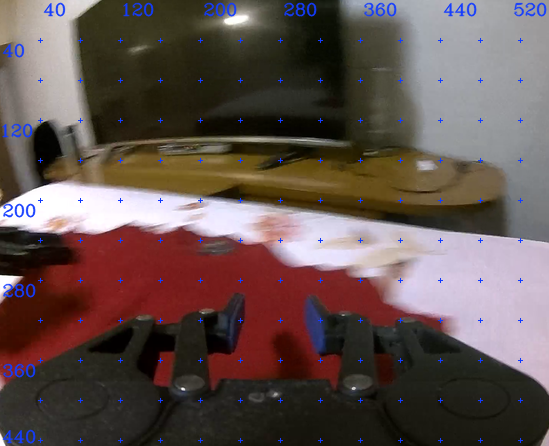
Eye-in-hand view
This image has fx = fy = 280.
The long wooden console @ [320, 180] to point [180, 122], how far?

approximately 55.1 cm

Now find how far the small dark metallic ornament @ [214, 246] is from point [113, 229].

approximately 17.6 cm

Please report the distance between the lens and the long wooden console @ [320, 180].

approximately 70.4 cm

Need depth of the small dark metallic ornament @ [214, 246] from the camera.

approximately 31.3 cm

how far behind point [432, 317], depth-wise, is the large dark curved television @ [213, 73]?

approximately 58.5 cm

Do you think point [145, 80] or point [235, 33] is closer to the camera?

point [235, 33]

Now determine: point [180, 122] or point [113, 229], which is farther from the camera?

point [180, 122]

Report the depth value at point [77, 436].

approximately 3.1 cm

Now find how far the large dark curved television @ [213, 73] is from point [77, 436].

approximately 91.6 cm

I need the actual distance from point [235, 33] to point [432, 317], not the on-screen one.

approximately 82.9 cm

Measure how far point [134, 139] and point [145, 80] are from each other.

approximately 26.3 cm

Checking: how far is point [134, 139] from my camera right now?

approximately 104.8 cm

